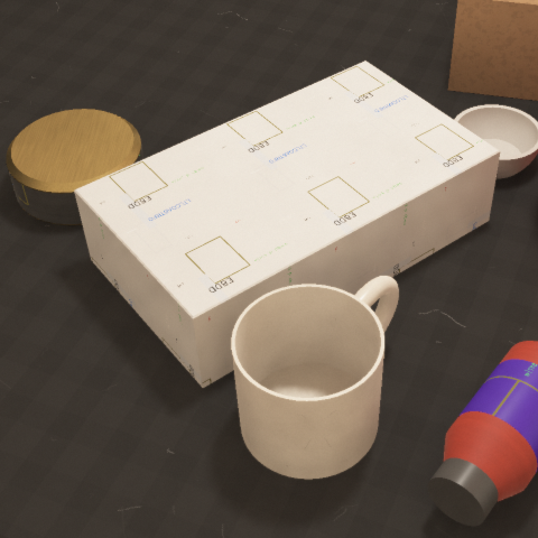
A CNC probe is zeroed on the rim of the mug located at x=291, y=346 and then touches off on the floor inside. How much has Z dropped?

Approx. 6.0 cm.

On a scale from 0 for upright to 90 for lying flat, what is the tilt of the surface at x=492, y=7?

Approx. 0 degrees.

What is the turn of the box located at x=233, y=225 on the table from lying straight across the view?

Approx. 36 degrees.

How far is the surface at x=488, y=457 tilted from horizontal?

Approx. 30 degrees.

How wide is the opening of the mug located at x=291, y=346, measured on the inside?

Approx. 6.9 cm.

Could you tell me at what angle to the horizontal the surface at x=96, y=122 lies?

Approx. 0 degrees.

